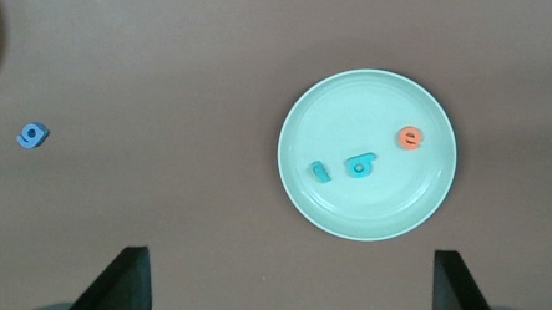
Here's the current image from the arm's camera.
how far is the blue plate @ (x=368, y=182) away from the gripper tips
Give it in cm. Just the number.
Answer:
40.5
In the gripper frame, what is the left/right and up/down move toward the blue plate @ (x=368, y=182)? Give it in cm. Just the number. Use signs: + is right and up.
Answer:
[6.1, -9.9]
